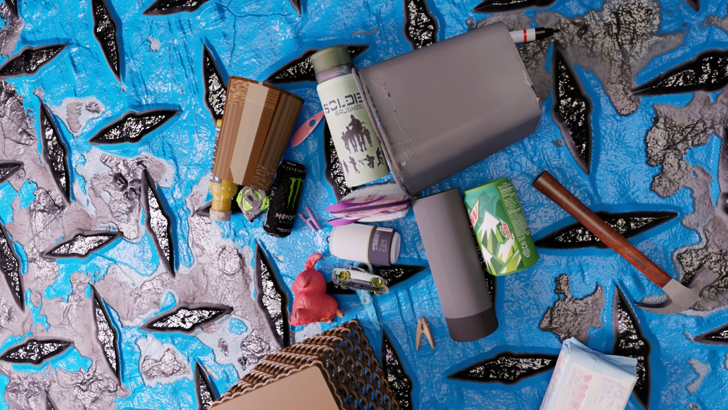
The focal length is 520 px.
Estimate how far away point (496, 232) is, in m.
0.80
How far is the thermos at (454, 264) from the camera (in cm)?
86.6
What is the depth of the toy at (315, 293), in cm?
95.4
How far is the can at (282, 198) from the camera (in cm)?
94.7
